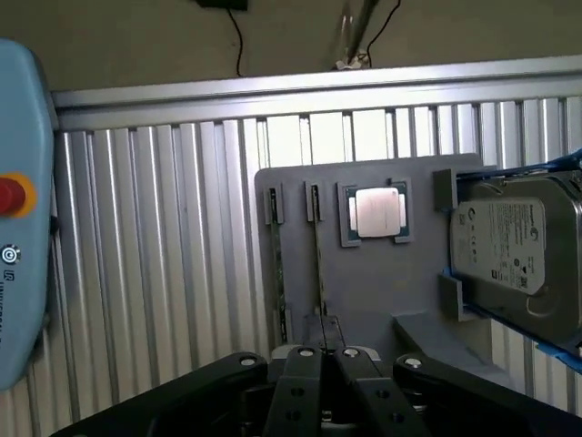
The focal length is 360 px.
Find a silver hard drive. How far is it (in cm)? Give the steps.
Location: (519, 255)
Edge pixels: (516, 177), (516, 326)
Size in the image = 326 - 177 = 149 px
Real size: about 9.8 cm
Distance from the camera = focal length * real size / size in the image = 360 * 9.8 / 149 = 23.7 cm
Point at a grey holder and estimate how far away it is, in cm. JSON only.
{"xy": [364, 281], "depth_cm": 32.7}
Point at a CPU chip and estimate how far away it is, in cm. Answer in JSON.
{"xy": [377, 210], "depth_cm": 31.1}
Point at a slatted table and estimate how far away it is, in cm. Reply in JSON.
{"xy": [164, 274], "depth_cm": 33.6}
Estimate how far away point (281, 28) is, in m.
1.162
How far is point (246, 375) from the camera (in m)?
0.098
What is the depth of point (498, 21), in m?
1.196
